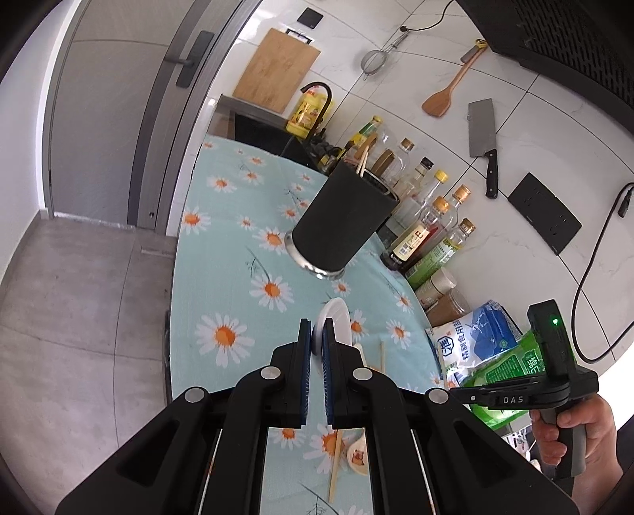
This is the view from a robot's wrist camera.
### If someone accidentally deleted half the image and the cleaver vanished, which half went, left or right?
Right

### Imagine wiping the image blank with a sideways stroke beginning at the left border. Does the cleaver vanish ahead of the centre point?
No

